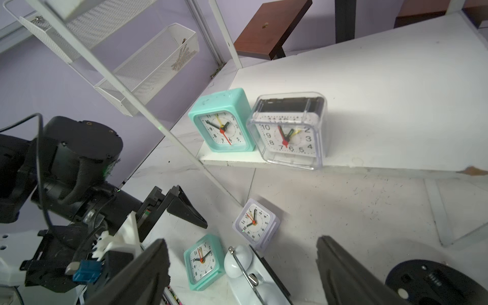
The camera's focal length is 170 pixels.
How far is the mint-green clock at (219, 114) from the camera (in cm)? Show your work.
Real size ≈ 6.4 cm
Edge pixels: (215, 92), (227, 151)
Size in pixels = √((227 − 215)² + (151 − 92)²) = 60 px
Distance from the camera = focal length × real size ÷ size in pixels = 170 × 6.4 ÷ 60 = 18.1 cm
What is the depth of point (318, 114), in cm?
12.1
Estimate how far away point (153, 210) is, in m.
0.232
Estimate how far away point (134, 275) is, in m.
0.067
